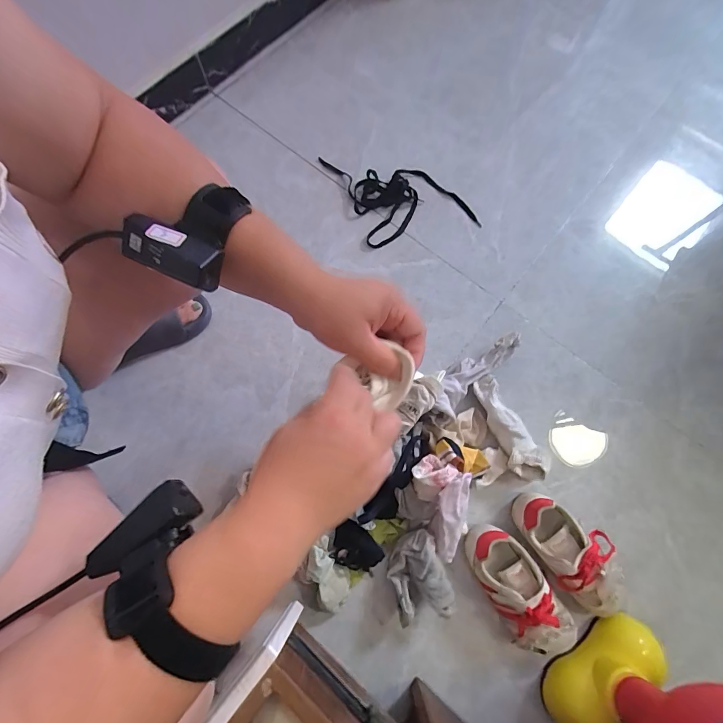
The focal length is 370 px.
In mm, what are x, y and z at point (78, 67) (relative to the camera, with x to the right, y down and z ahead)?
(-197, -204, 260)

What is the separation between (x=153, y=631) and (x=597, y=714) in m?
0.646

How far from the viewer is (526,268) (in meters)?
0.767

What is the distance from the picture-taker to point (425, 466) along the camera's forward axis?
56.7cm

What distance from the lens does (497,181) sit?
0.822 m

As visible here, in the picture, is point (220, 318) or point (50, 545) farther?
point (220, 318)

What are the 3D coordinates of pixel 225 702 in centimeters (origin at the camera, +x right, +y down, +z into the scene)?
(-13.5, 33.7, 36.9)

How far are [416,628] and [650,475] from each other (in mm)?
492

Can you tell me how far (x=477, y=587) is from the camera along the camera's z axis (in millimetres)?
604

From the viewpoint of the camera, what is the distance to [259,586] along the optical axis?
21.3 cm

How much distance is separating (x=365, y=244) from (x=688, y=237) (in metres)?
1.804

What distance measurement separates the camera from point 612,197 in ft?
2.598

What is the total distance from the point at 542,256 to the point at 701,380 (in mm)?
377

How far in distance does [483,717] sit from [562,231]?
0.875 meters

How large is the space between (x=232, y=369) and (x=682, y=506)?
84.7 centimetres

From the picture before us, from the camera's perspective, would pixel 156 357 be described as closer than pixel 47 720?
No

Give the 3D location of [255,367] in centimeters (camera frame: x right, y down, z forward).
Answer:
(-20.0, 1.2, 70.5)

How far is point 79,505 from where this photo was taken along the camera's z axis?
0.347 m

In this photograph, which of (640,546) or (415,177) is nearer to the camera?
(640,546)

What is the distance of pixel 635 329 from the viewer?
740 mm

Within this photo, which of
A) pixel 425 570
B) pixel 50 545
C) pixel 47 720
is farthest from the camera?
pixel 425 570

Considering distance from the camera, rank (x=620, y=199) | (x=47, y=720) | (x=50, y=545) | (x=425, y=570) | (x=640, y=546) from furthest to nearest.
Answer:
(x=620, y=199), (x=640, y=546), (x=425, y=570), (x=50, y=545), (x=47, y=720)

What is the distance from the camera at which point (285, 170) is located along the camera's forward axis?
83.3 cm
